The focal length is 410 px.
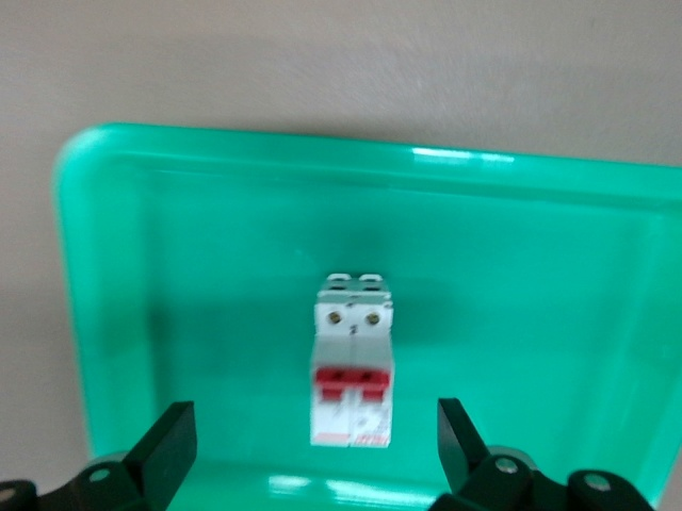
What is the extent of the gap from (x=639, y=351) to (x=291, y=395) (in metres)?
0.199

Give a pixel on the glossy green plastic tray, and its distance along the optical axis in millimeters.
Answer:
(129,267), 230 millimeters

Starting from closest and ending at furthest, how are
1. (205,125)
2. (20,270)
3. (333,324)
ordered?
1. (333,324)
2. (205,125)
3. (20,270)

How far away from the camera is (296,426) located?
26.2 centimetres

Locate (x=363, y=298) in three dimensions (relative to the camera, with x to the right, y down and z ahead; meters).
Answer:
(0.009, 0.019, 0.192)

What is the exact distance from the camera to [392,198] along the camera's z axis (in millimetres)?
214

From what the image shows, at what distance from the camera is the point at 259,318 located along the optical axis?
0.240 meters

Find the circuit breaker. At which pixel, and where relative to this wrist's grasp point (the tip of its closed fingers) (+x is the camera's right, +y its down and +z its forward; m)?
(352,363), offset (0.014, -0.015, 0.011)

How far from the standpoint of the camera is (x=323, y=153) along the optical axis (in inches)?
7.23

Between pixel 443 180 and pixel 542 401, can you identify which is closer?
pixel 443 180

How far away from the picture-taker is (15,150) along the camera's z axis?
216 millimetres

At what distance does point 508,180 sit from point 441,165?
1.22 inches

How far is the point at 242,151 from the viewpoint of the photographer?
0.613 feet

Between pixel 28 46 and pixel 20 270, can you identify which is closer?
pixel 28 46

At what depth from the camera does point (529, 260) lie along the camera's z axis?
0.221m

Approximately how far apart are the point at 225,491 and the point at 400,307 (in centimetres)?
17.5

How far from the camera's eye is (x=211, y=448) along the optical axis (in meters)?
0.271

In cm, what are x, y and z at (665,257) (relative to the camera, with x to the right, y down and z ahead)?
(16.3, 0.0, 20.7)

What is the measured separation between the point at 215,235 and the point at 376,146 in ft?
0.336
